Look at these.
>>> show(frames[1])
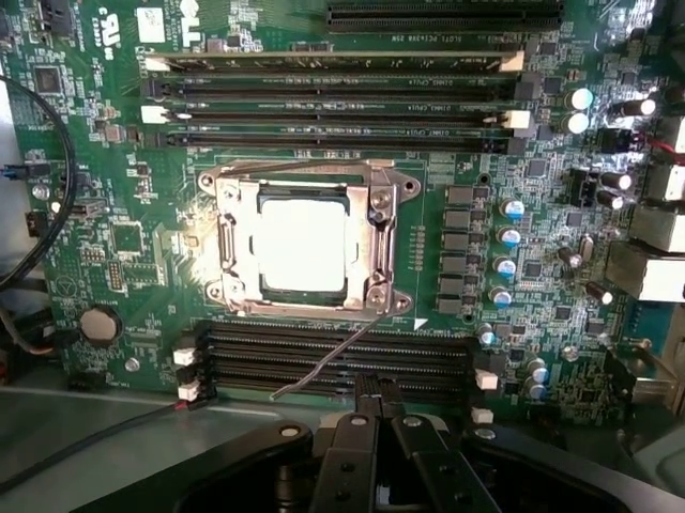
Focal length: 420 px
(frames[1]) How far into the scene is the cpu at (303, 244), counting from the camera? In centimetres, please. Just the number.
19.2
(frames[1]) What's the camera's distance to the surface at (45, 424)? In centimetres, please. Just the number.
21.1
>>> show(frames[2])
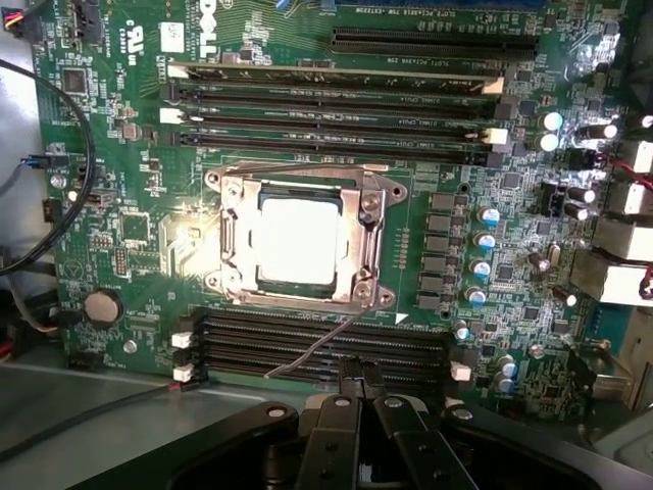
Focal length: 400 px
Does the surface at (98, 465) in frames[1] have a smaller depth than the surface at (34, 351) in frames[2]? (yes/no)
yes
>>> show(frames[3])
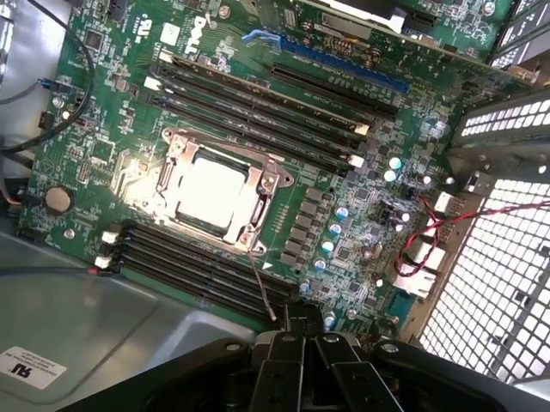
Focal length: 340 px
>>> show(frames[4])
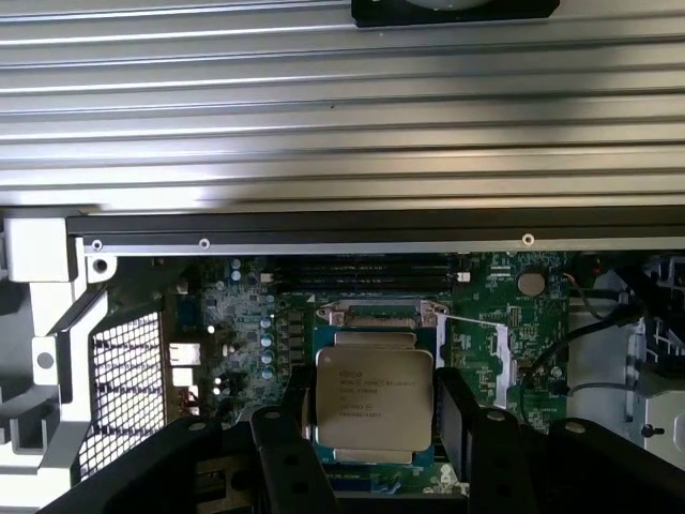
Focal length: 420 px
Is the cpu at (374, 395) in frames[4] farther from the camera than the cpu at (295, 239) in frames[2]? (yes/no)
no
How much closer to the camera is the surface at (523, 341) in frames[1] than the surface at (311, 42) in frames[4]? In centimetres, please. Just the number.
14.1
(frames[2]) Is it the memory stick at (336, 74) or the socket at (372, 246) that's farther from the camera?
socket
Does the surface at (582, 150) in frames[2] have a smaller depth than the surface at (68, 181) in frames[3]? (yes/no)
yes
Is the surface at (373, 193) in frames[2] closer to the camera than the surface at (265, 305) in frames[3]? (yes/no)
yes
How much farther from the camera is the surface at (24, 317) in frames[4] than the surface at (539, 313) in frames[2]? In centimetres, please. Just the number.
16.1
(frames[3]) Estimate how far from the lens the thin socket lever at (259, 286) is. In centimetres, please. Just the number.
25.3
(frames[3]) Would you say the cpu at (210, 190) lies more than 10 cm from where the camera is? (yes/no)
yes
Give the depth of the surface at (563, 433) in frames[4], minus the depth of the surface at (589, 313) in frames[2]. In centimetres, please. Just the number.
-10.7
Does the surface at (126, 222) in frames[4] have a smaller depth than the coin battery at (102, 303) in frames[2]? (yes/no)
yes
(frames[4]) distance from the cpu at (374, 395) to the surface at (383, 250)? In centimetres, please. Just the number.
6.4
